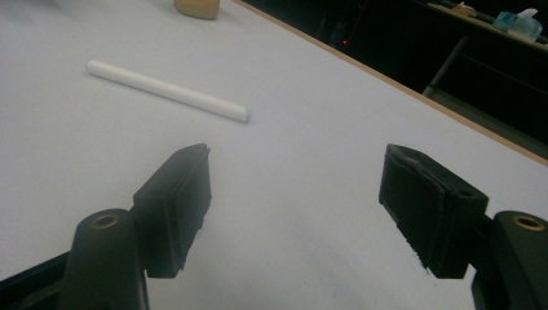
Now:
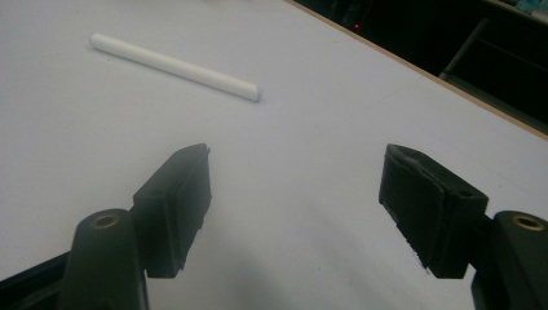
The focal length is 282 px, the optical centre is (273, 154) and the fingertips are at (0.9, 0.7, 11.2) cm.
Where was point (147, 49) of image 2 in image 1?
[142, 75]
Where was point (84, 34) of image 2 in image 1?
[81, 60]
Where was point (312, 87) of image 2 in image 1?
[299, 107]
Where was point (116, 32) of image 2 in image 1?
[112, 58]
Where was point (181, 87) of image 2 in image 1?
[174, 109]
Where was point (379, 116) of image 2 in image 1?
[365, 134]
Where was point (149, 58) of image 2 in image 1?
[143, 83]
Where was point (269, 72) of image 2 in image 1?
[258, 94]
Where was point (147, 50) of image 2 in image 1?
[141, 75]
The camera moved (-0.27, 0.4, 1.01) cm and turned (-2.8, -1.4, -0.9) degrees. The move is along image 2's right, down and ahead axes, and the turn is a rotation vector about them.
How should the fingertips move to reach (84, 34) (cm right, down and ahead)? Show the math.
Same point in image 1: (81, 60)
Lens distortion: small
Corrected for the turn = (81, 60) rotated by (2.8, 1.4, 0.9) degrees = (89, 43)
Shift in y = 43 - 34 = 9 px, too small to triangulate
Estimated depth ~ 24.4 cm
Right of the camera ~ -16.5 cm
Down from the camera ~ -10.6 cm
Offset = (right, down, depth) - fingertips = (-16.5, -10.6, 24.4) - (0.9, 0.7, 11.2) = (-17.4, -11.3, 13.2) cm
Between the fingers? no
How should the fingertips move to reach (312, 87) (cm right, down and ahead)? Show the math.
Same point in image 1: (299, 107)
Lens distortion: small
Corrected for the turn = (299, 107) rotated by (2.8, 1.4, 0.9) degrees = (307, 93)
Shift in y = 93 - 87 = 6 px, too small to triangulate
Estimated depth ~ 28.0 cm
Right of the camera = (x - centre x) * depth / focal length = (312 - 273) * 28.0 / 282 = 3.9 cm
Down from the camera = (y - centre y) * depth / focal length = (87 - 154) * 28.0 / 282 = -6.7 cm
Offset = (right, down, depth) - fingertips = (3.9, -6.7, 28.0) - (0.9, 0.7, 11.2) = (3.0, -7.4, 16.8) cm
Between the fingers? no
